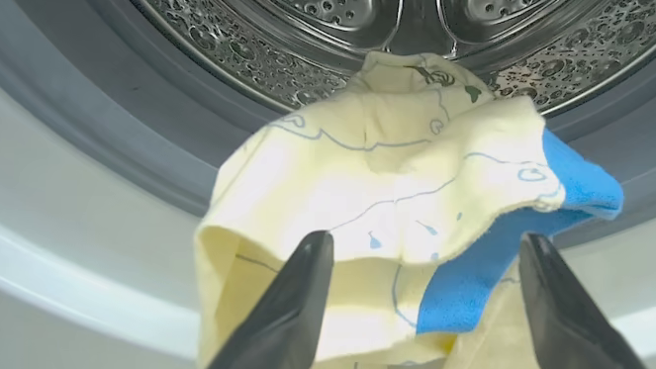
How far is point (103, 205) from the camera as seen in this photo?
0.729 ft

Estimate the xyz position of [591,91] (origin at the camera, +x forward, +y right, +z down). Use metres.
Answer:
(0.232, 0.137, -0.049)

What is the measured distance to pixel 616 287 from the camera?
0.724ft

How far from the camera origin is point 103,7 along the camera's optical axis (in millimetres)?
219

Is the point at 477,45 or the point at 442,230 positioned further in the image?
the point at 477,45

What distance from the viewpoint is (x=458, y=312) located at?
18.1cm

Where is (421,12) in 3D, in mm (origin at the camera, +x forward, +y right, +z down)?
(515, 101, -187)

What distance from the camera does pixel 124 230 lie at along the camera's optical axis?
0.232 meters

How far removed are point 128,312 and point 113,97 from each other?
0.116 m

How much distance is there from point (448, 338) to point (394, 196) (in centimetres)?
7.9

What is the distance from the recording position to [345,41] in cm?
54.3

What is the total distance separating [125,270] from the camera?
9.83 inches

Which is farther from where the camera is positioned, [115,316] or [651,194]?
[115,316]

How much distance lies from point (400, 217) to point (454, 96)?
3.62 inches

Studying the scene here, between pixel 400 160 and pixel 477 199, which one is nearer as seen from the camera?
pixel 477 199

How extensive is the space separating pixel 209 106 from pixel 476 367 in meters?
0.175

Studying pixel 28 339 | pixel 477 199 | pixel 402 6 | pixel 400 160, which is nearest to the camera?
pixel 477 199

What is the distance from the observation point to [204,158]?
0.668 feet

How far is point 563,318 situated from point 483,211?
8.2 cm

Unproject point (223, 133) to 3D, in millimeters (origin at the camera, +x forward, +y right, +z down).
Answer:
(222, -44, -22)

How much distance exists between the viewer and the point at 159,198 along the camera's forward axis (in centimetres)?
21.2

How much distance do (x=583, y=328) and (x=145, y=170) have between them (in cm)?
17.2

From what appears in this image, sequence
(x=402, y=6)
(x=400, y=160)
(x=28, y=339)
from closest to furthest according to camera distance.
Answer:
(x=400, y=160) < (x=28, y=339) < (x=402, y=6)
